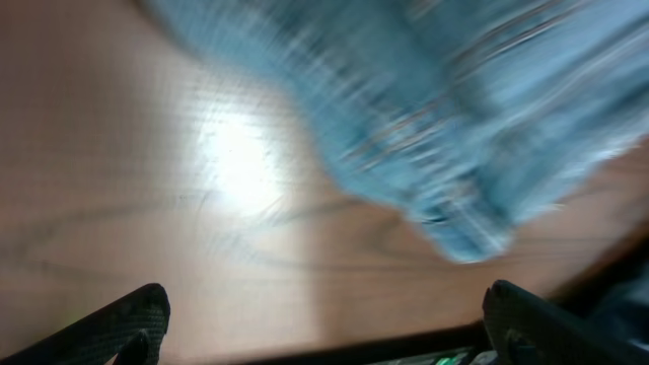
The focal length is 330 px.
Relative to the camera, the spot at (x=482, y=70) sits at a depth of 6.4 in.
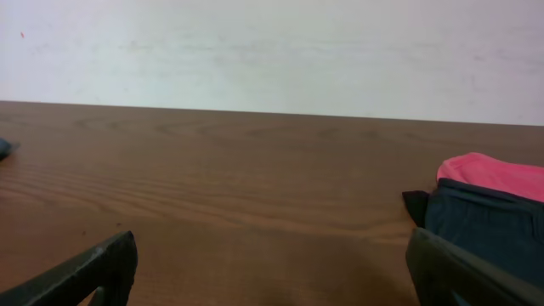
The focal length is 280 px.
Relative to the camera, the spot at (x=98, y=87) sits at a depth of 26.2 in.
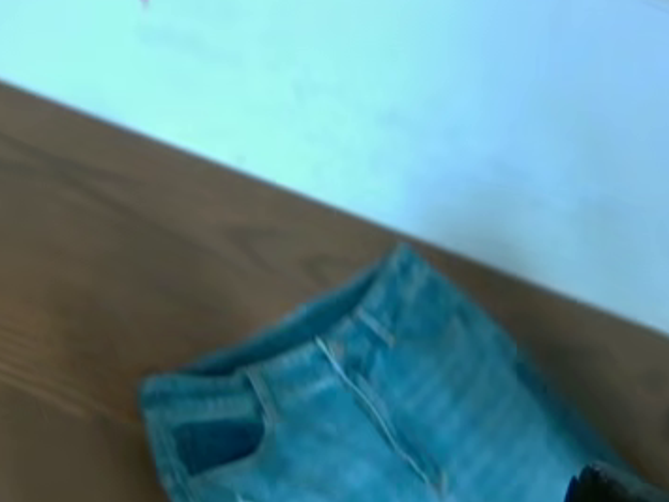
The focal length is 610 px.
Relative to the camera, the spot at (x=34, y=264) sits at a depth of 22.0 in.
